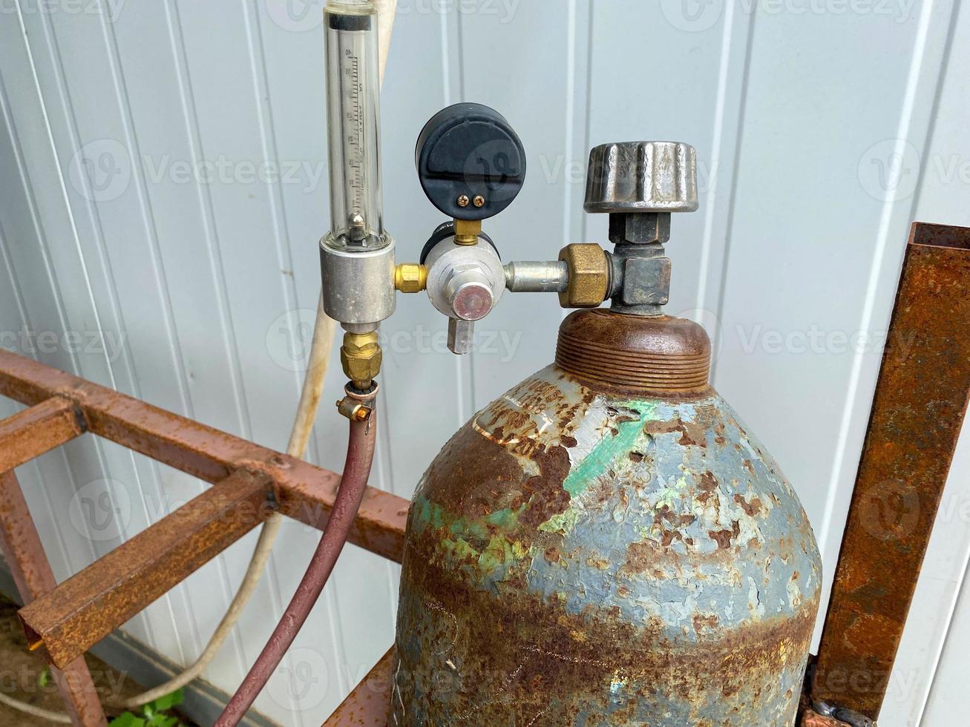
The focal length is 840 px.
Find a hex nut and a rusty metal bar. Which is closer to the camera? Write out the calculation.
Hex nut: at (585, 275), depth ≈ 43.9 cm
Rusty metal bar: at (144, 568), depth ≈ 54.9 cm
Comparison: 43.9 < 54.9
Answer: hex nut
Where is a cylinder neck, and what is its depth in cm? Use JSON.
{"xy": [635, 353], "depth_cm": 42.8}
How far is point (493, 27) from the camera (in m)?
0.60
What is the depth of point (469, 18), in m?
0.61
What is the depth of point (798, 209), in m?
0.55
